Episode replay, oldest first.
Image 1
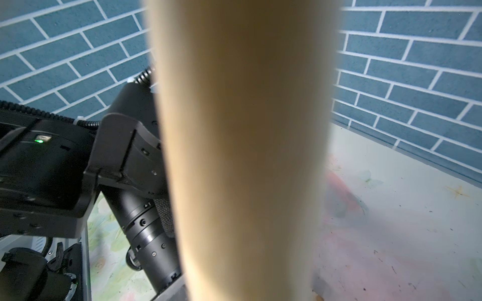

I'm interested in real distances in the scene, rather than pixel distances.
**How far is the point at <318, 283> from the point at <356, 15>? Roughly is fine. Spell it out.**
Fifty-one centimetres.

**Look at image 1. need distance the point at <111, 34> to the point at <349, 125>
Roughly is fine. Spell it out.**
Seventy-one centimetres.

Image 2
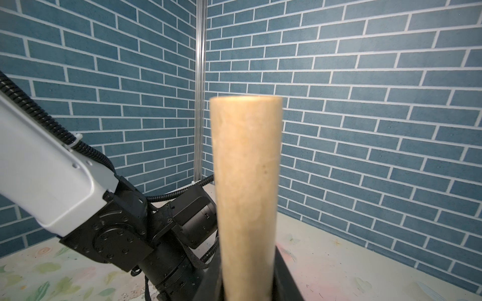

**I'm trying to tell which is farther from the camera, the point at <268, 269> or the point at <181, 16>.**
The point at <181, 16>.

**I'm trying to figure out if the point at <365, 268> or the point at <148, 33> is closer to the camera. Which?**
The point at <365, 268>.

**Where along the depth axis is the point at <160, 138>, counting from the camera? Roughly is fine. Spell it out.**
Seventy-two centimetres.

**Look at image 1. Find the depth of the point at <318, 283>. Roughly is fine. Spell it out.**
Twenty-nine centimetres.

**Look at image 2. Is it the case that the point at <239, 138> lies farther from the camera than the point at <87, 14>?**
No.

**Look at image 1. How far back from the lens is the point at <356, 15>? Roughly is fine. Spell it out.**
Thirty-seven centimetres.

